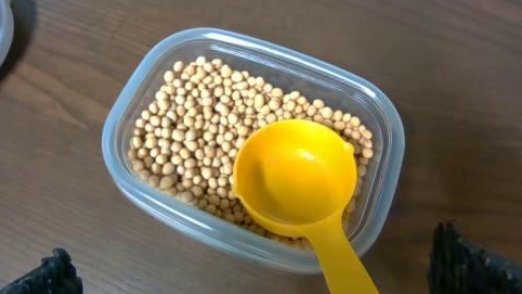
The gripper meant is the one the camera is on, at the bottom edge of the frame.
- the bright yellow scoop located at (301, 178) ahead of fingertips along the tool axis (inches): 4.5
- the bright yellow scoop located at (301, 178) lateral displacement from the fingertips (inches): right 1.4
